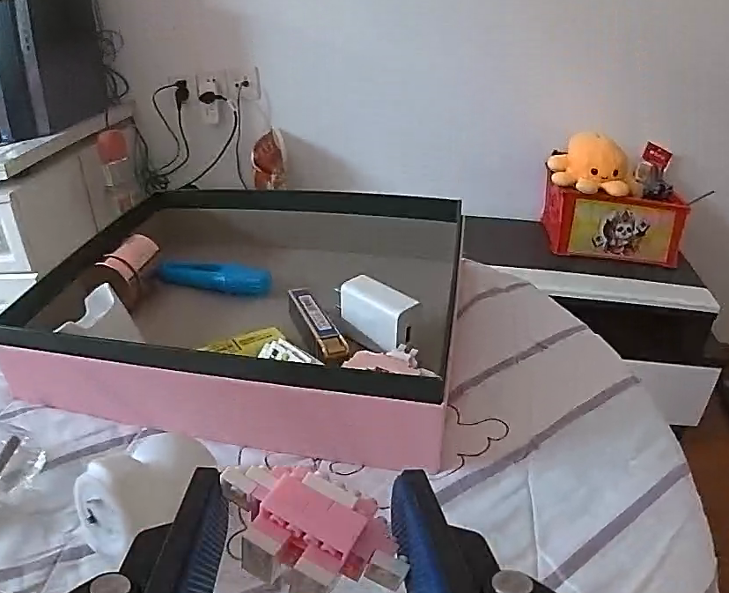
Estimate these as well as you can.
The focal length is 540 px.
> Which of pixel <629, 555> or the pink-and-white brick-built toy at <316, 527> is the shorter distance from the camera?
The pink-and-white brick-built toy at <316, 527>.
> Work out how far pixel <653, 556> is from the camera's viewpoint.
20.5 centimeters.
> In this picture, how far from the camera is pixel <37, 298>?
32.7 centimeters.
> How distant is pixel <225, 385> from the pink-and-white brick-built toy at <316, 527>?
17.4 centimeters.
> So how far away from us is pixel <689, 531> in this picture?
21.5 centimeters.
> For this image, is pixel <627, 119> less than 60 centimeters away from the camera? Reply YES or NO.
NO.
